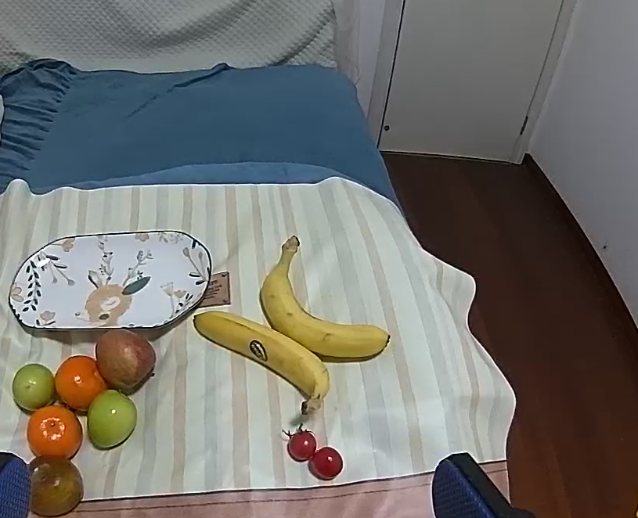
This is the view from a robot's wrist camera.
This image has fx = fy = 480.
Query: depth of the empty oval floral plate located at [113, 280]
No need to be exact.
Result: Looks like 579 mm.
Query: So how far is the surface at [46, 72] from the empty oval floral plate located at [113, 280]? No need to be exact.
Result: Roughly 1376 mm in a straight line.
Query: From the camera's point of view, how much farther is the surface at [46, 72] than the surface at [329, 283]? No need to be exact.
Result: Estimated 935 mm.
